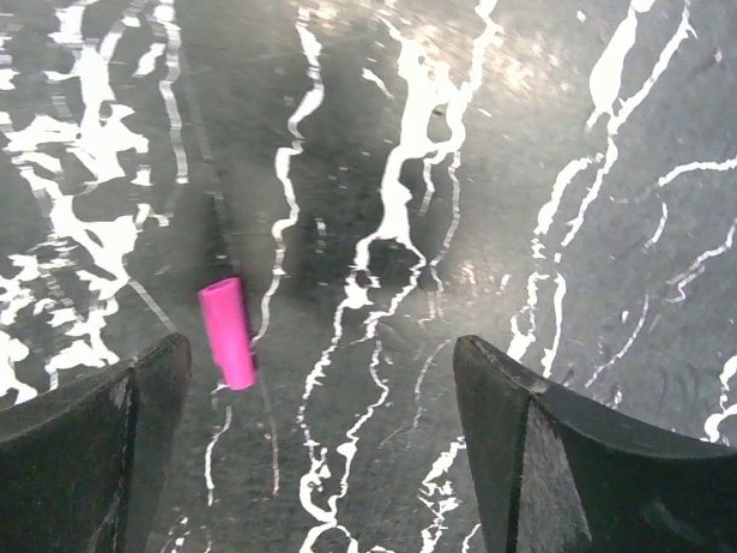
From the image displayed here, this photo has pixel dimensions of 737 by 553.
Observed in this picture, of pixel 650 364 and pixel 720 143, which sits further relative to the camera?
pixel 650 364

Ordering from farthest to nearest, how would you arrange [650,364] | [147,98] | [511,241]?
[650,364], [511,241], [147,98]

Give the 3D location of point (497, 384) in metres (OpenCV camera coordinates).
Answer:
(0.026, 0.022, 0.107)

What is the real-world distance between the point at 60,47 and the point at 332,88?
3.29 inches

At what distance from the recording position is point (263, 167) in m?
0.169

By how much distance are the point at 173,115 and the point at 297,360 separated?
96 millimetres

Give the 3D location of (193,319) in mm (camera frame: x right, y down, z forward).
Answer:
(-65, 16, 189)

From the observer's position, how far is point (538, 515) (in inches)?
3.42

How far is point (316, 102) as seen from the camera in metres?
0.163

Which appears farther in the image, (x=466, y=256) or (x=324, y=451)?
(x=324, y=451)

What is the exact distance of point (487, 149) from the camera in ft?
0.558

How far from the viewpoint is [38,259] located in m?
0.178

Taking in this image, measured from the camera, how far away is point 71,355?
0.633ft

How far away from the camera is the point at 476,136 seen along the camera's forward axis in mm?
168

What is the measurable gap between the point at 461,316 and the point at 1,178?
0.542ft

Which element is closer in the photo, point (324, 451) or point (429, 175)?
point (429, 175)

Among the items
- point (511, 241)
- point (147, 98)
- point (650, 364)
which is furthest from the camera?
point (650, 364)

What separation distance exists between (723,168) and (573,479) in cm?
14.9

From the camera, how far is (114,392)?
9.7 cm

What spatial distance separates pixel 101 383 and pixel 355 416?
12.2cm

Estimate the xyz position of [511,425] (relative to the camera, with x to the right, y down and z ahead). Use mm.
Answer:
(27, 28, 99)

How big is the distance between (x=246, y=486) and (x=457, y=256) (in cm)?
13.3

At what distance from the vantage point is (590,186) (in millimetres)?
176
